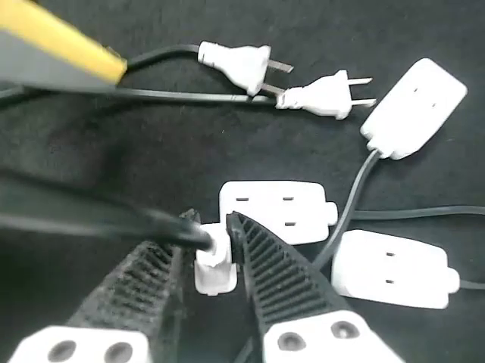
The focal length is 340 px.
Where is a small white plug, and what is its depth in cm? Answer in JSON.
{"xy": [326, 97], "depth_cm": 18.6}
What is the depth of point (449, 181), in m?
0.189
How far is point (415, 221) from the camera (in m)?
0.182
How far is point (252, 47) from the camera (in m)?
0.202
